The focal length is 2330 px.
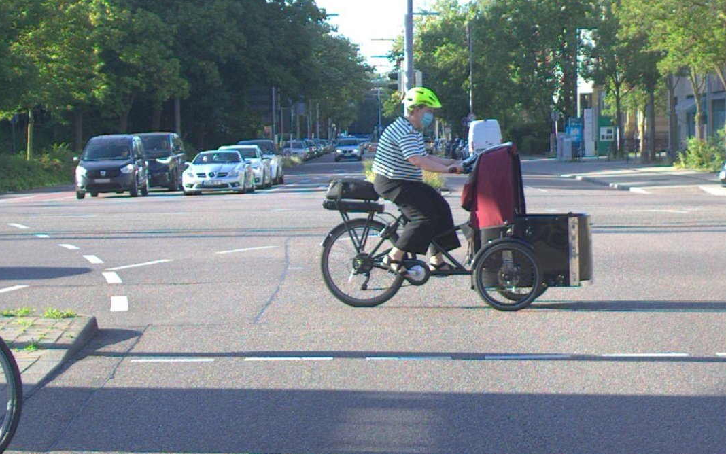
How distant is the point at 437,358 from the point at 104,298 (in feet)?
17.6

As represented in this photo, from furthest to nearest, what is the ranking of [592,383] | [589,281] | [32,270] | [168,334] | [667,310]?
[32,270] > [589,281] > [667,310] > [168,334] > [592,383]

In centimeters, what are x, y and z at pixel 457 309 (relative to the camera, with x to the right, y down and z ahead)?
(69, 60, 1698)

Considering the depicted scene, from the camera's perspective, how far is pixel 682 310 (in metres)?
16.7

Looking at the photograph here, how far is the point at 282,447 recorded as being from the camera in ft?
34.6

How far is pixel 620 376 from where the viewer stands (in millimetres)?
13056

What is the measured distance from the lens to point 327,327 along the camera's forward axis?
634 inches

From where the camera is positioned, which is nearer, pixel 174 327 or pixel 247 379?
pixel 247 379

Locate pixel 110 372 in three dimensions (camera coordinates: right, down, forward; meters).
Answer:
(-1.45, 0.83, 13.50)

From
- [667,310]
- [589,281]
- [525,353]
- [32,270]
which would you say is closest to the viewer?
[525,353]

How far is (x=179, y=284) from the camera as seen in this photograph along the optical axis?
66.1 feet

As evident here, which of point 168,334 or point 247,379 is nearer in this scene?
point 247,379

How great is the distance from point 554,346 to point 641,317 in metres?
1.86

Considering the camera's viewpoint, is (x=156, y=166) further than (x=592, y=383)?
Yes

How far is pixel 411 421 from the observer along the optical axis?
1127cm

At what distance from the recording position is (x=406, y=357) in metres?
14.0

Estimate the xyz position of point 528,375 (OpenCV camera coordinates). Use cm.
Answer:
(93, 83, 1309)

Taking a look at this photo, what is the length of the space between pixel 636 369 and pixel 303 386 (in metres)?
2.06

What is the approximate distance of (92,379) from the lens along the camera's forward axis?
13.1m

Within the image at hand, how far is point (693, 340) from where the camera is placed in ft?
48.6

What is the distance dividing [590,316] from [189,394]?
4.86m

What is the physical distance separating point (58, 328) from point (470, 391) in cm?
382

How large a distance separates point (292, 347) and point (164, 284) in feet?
18.5
